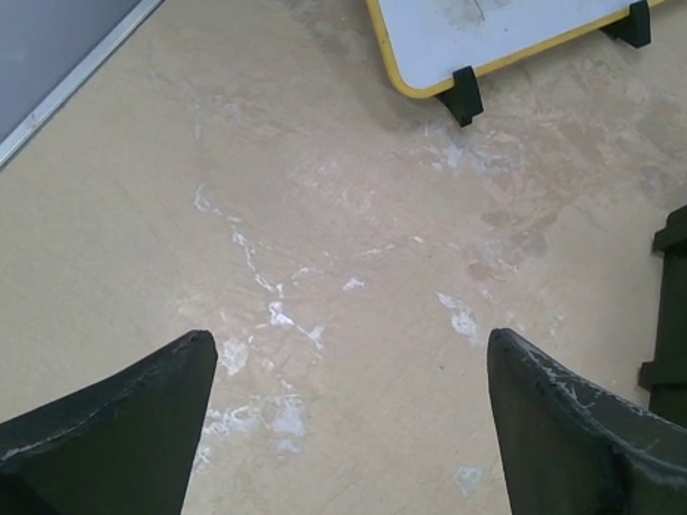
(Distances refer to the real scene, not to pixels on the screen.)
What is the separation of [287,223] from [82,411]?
27.8 centimetres

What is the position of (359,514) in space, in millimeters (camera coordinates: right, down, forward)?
(10, 145, 329)

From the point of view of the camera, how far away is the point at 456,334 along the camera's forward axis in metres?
0.356

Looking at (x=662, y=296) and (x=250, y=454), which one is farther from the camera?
(x=662, y=296)

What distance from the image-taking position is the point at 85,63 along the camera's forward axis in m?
0.390

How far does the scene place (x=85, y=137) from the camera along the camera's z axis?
37.0cm

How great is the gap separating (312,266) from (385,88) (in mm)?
135

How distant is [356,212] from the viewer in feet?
1.215

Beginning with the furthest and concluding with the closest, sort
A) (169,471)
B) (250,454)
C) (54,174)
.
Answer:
(54,174) > (250,454) > (169,471)

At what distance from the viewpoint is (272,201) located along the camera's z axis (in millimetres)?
369

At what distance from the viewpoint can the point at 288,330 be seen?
350 mm

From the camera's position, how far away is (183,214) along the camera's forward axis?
0.363 metres

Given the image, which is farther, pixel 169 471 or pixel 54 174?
pixel 54 174

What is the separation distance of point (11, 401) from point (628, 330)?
37.2cm

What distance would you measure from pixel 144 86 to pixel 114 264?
11.9 centimetres

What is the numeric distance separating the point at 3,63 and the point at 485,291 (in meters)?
0.337

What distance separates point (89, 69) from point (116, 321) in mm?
170

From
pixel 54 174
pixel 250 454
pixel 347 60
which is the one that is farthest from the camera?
pixel 347 60

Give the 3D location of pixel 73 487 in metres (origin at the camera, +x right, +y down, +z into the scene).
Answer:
(-0.037, 0.031, 0.081)

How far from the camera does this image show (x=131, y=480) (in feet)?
0.326

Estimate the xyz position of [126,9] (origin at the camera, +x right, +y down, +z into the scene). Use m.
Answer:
(-0.157, -0.180, 0.423)

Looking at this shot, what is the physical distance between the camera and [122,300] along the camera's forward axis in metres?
0.348
